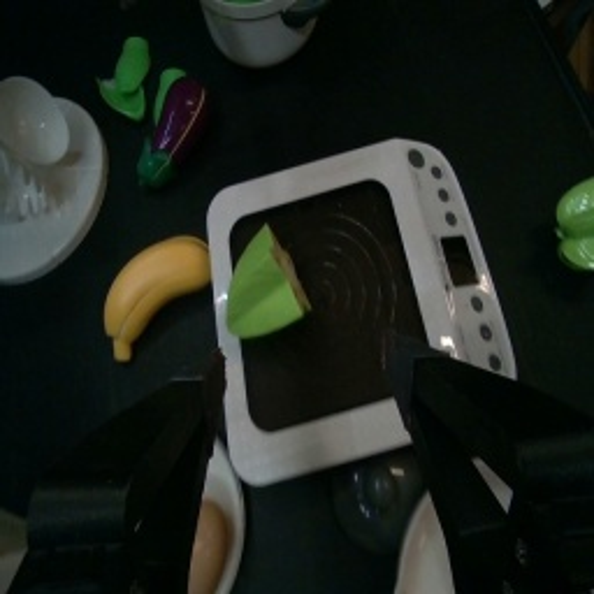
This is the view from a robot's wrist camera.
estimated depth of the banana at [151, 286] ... 25.8 centimetres
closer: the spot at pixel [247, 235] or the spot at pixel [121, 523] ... the spot at pixel [121, 523]
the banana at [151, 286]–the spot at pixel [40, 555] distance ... 20.2 centimetres
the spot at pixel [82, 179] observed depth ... 29.7 centimetres
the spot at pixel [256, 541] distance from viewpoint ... 22.2 centimetres
